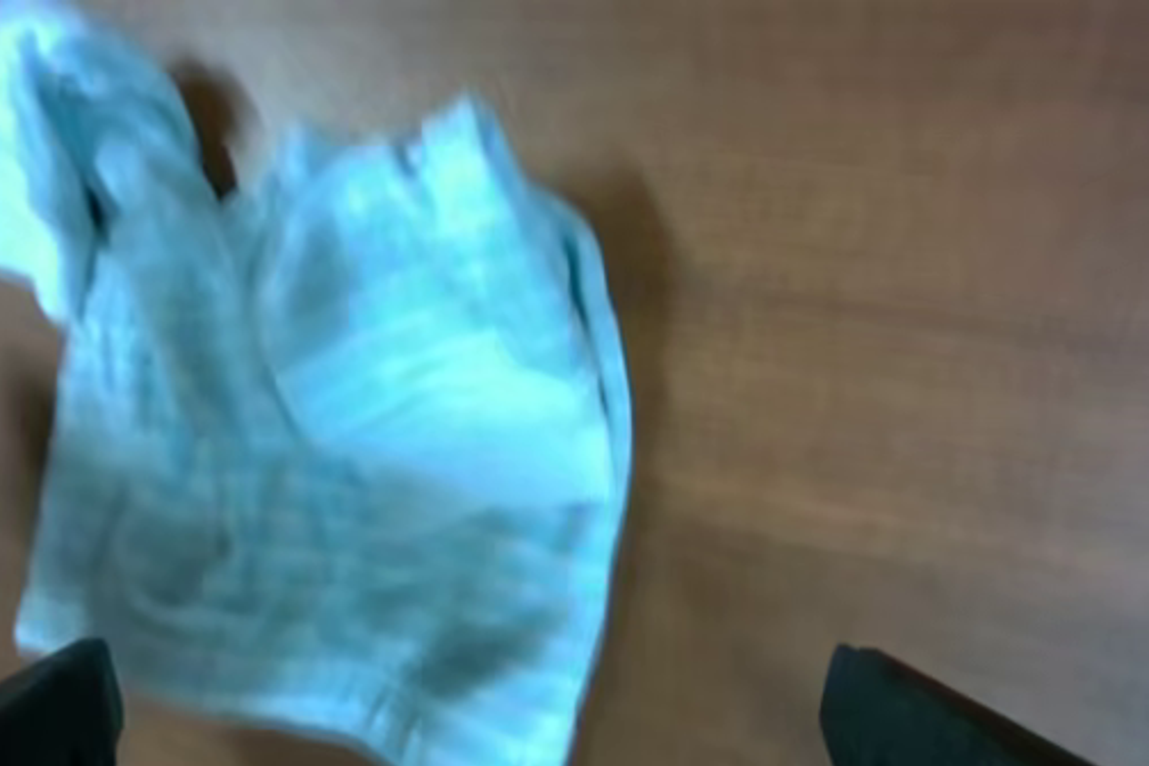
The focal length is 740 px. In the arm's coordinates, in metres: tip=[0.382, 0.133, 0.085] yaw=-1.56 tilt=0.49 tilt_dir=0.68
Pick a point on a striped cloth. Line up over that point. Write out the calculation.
Striped cloth: pixel (336, 502)
Going straight down, the gripper lands at: (604, 534)
Offset right in the image ≈ -0.074 m
Offset up in the image ≈ 0.003 m
Image right, in the arm's axes = (cos(yaw), sin(yaw)) = (cos(-1.56), sin(-1.56)) = (0.011, -1.000)
Image up, in the arm's axes = (-sin(yaw), cos(yaw)) = (1.000, 0.011)
Move = offset right * image right + offset up * image up = -0.074 * (0.011, -1.000) + 0.003 * (1.000, 0.011) = (0.002, 0.074) m
Goal = tip + move = (0.382, 0.133) + (0.002, 0.074) = (0.384, 0.207) m
Distance to move = sqrt(0.002^2 + 0.074^2) = 0.074 m
Lined up already (within 0.02 m)? 0.074 >= 0.02, so no
